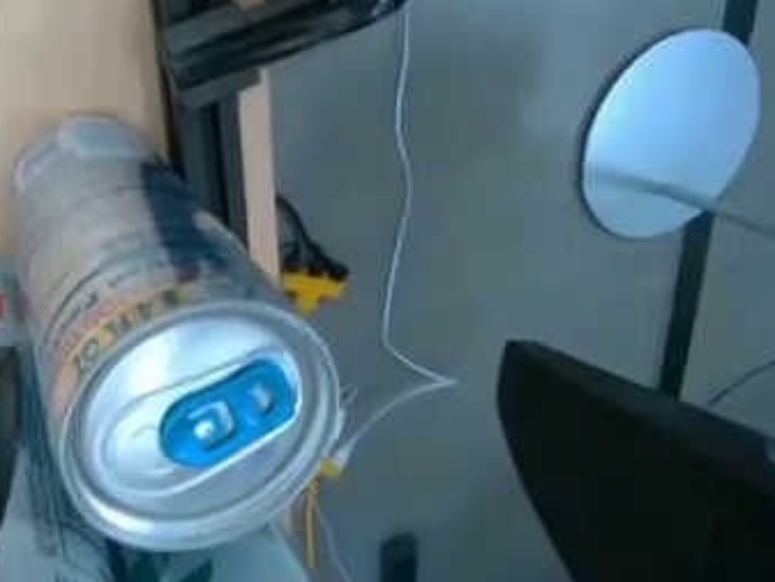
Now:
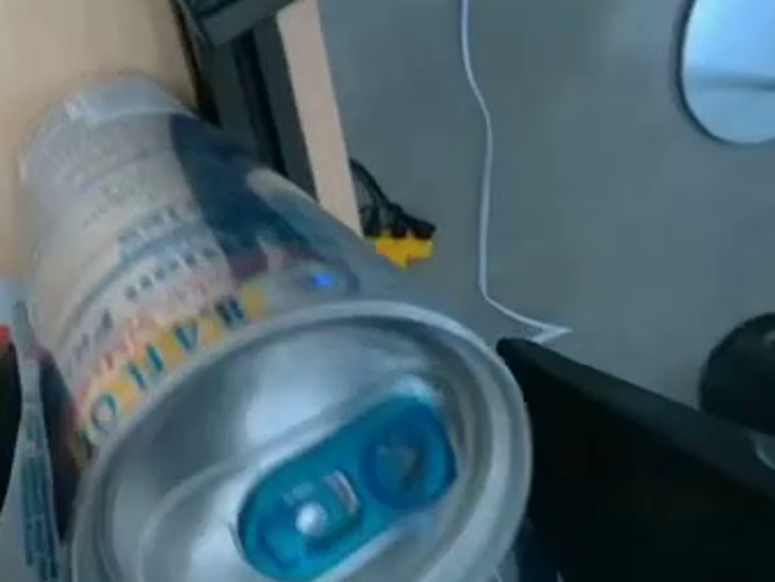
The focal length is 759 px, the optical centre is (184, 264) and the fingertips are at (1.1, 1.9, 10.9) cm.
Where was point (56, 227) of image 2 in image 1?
[53, 231]
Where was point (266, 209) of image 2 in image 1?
[203, 239]
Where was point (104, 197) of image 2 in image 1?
[92, 216]
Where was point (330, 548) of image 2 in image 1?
[216, 449]
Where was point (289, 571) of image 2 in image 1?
[190, 461]
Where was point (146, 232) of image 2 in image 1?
[121, 245]
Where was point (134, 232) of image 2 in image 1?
[113, 244]
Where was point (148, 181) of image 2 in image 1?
[123, 209]
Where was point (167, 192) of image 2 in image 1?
[136, 219]
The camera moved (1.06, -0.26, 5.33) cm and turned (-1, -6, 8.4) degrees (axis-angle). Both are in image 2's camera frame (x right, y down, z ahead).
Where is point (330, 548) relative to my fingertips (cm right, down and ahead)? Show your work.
In image 1: (216, 449)
Lens distortion: small
Without the rotation = (216, 449) rotated by (1, 6, -8.4) degrees = (322, 425)
Parallax in y = 425 - 548 = -123 px
Pixels from centre = 425 - 264 = 161 px
Depth = (focal length * move down - pixels from centre * move ahead) / parallax = (759 * (-0.26) - 161 * 5.33) / (-123) = (-197.34 - 858.13) / (-123) = -1055.47 / (-123) = 8.6 cm
Right of the camera = (x - centre x) * depth / focal length = (330 - 184) * 8.6 / 759 = 1.7 cm
Down from the camera = (y - centre y) * depth / focal length = (548 - 264) * 8.6 / 759 = 3.2 cm
Offset = (right, down, depth) - fingertips = (1.7, 3.2, 8.6) - (1.1, 1.9, 10.9) = (0.6, 1.3, -2.3) cm
If I closed now, would that point be between the fingertips? maybe
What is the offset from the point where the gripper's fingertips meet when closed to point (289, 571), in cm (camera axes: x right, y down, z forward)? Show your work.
In image 1: (190, 461)
Lens distortion: small
Without the rotation = (190, 461) rotated by (1, 6, -8.4) degrees = (297, 440)
Parallax in y = 440 - 571 = -131 px
Pixels from centre = 440 - 264 = 176 px
Depth = (focal length * move down - pixels from centre * move ahead) / parallax = (759 * (-0.26) - 176 * 5.33) / (-131) = (-197.34 - 938.08) / (-131) = -1135.42 / (-131) = 8.7 cm
Right of the camera = (x - centre x) * depth / focal length = (289 - 184) * 8.7 / 759 = 1.2 cm
Down from the camera = (y - centre y) * depth / focal length = (571 - 264) * 8.7 / 759 = 3.5 cm
Offset = (right, down, depth) - fingertips = (1.2, 3.5, 8.7) - (1.1, 1.9, 10.9) = (0.1, 1.6, -2.2) cm
If I closed now, would that point be between the fingertips? maybe
